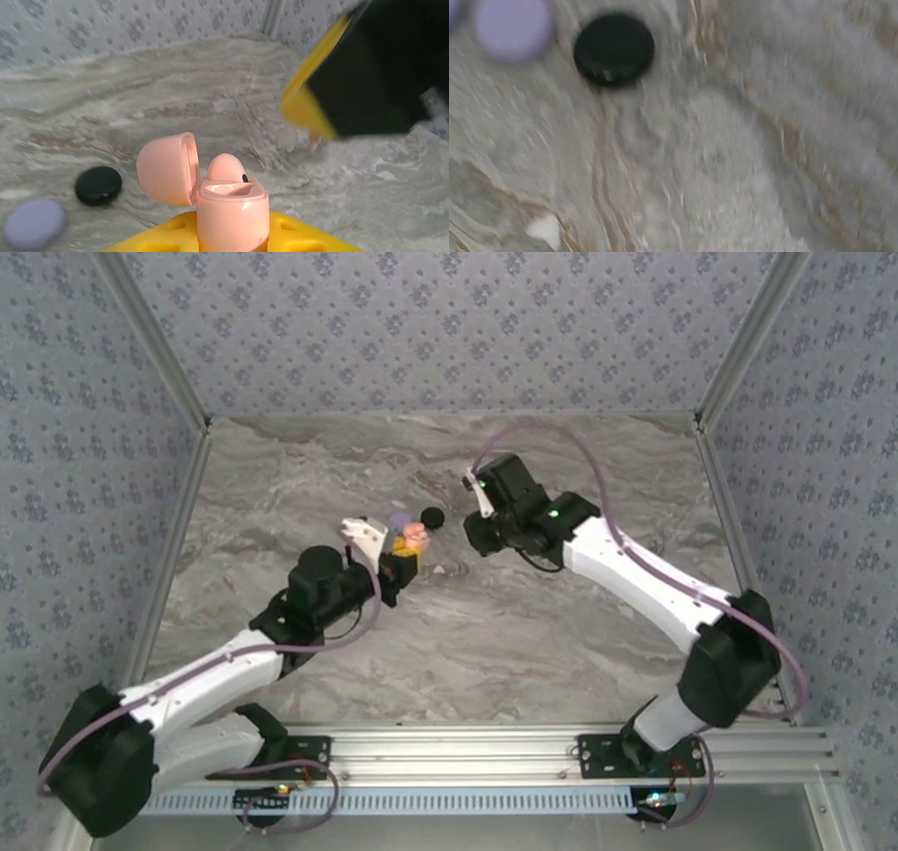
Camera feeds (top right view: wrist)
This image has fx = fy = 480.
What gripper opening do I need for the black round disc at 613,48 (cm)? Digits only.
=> 4.8
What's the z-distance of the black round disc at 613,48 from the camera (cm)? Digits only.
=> 28.3
